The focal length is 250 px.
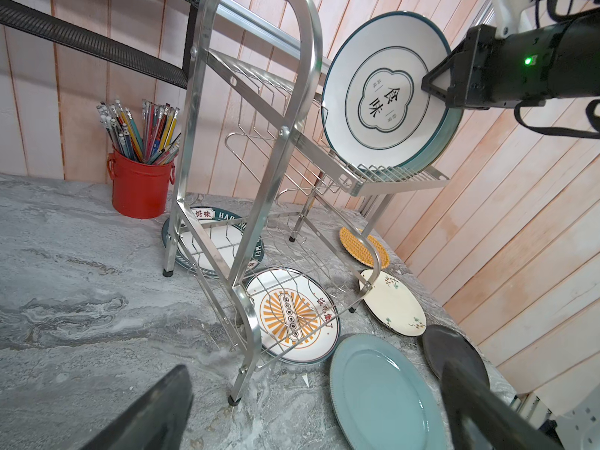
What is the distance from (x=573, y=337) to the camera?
1.854 ft

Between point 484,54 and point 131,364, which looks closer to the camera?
point 484,54

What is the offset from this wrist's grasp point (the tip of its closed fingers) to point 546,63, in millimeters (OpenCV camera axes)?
(206, -182, 113)

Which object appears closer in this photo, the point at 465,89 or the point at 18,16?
the point at 465,89

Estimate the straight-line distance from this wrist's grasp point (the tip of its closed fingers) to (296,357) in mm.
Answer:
354

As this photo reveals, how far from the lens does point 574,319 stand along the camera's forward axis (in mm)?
565

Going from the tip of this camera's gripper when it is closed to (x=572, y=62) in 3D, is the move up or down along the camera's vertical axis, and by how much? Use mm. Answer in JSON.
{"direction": "up", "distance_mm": 174}

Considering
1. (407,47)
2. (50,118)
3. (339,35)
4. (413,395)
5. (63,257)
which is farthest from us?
(339,35)

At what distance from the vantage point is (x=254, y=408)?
13.57 inches

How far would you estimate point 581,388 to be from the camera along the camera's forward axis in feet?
1.80

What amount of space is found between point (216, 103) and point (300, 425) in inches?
23.82

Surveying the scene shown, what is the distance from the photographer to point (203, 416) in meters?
0.32

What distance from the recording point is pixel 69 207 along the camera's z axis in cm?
47.5

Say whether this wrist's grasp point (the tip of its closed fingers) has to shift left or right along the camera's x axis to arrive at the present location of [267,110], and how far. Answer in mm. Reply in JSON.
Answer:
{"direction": "left", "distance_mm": 33}

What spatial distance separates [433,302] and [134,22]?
0.92 meters

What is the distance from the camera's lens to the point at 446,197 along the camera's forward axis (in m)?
0.81

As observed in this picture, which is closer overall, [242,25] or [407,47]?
[407,47]

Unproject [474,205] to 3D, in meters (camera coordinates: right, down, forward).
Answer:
(0.542, -0.055, 0.748)

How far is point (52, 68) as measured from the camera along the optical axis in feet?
1.47

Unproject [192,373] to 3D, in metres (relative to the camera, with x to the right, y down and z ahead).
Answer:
(-0.145, 0.190, 0.348)

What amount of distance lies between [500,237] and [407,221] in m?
0.29

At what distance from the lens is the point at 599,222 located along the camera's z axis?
1.780 ft

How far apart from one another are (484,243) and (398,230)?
0.29m

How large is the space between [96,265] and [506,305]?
3.118 feet

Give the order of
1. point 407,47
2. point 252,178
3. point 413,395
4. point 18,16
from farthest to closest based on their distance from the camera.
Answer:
point 252,178
point 413,395
point 18,16
point 407,47

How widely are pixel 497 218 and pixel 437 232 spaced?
0.17 m

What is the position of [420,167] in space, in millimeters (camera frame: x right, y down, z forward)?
(152, -67, 309)
